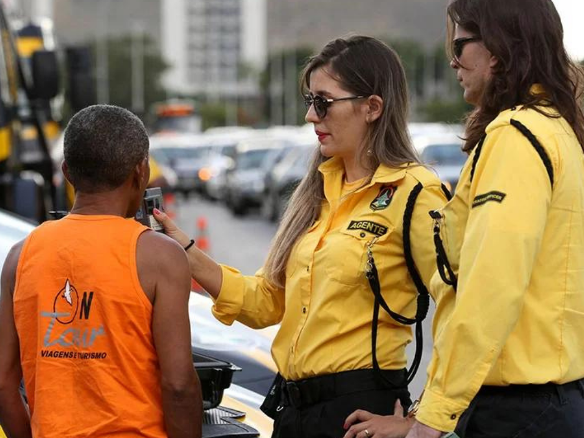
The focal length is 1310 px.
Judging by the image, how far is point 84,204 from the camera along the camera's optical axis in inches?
116

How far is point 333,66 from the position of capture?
346cm

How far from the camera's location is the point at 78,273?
2.85 meters

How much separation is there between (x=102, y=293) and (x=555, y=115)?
1050 mm

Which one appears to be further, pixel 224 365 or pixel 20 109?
pixel 20 109

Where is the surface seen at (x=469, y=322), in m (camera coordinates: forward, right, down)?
(2.69, 0.36, 0.21)

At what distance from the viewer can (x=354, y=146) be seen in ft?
11.4

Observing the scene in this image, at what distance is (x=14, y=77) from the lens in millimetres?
12104

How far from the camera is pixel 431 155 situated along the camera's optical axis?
18014 mm

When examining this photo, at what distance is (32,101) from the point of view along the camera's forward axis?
13.4m

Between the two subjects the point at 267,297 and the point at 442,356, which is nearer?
the point at 442,356

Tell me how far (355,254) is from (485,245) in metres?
0.63

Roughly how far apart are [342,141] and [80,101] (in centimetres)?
968

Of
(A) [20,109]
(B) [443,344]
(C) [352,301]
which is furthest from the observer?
(A) [20,109]

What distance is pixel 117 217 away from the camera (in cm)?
294

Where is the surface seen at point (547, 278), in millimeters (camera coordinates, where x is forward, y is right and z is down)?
(2768, 536, 124)

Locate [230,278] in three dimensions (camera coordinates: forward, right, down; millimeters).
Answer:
(3633, -170, 163)

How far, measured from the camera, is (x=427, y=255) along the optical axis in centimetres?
327

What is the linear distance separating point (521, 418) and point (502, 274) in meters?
0.34

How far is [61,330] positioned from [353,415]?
75cm

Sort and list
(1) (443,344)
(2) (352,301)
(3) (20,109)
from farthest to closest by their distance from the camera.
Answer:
(3) (20,109), (2) (352,301), (1) (443,344)

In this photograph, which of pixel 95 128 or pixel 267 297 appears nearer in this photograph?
pixel 95 128

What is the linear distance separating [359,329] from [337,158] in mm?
522
